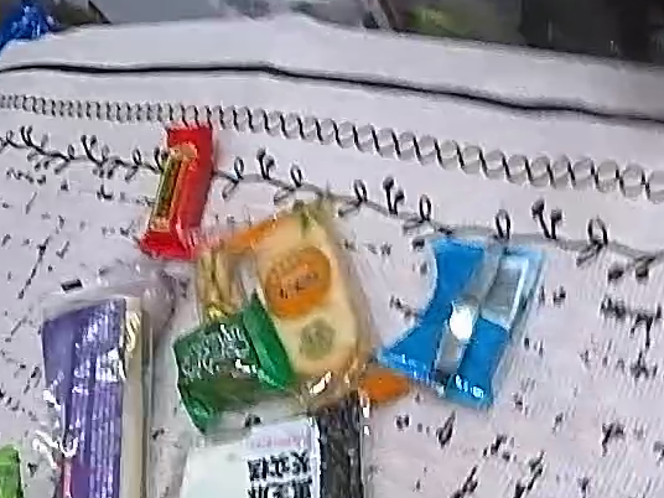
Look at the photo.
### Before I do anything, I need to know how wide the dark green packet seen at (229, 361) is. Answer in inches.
1.7

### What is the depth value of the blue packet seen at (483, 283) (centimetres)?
33.0

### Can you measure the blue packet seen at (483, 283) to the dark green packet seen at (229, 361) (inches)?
4.0

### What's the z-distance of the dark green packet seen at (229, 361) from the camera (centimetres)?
35.5

